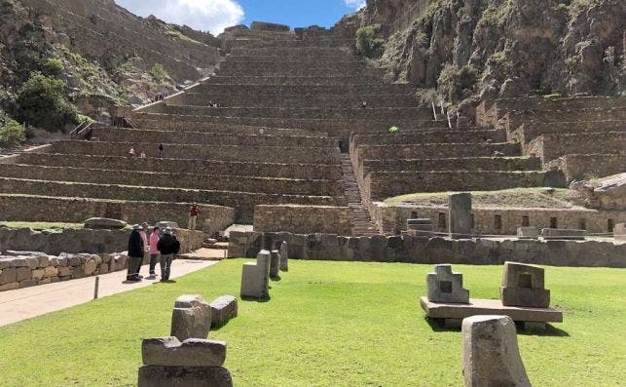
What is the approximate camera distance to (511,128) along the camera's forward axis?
35906 mm

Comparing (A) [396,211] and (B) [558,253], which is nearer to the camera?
(B) [558,253]

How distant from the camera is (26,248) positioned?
1922 cm

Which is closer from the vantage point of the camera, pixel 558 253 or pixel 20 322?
pixel 20 322

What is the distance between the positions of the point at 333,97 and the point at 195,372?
5282cm

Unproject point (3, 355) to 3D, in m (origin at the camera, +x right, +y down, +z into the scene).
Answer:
(-3.80, 1.98, 6.30)

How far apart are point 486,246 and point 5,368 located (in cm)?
1607

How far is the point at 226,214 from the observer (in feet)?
90.8

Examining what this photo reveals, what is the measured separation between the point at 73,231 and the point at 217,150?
59.9 feet

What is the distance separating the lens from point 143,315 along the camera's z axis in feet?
28.0

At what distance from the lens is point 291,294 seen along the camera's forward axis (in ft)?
35.6

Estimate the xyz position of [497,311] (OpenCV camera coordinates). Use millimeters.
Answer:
(2879, 1843, 8031)

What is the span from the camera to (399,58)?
64.6 m

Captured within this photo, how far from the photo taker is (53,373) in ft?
18.4

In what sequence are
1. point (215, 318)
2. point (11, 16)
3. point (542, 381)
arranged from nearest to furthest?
1. point (542, 381)
2. point (215, 318)
3. point (11, 16)

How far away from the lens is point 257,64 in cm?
7069

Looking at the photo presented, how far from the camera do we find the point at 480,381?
4594mm

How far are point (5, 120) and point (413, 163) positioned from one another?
32409mm

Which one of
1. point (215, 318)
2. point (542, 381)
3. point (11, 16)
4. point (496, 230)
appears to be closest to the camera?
point (542, 381)

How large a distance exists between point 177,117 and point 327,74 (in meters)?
26.9

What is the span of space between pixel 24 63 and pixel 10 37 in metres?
3.47

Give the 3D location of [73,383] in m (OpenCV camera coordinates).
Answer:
(-2.47, 1.96, 5.30)

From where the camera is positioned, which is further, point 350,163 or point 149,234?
point 350,163
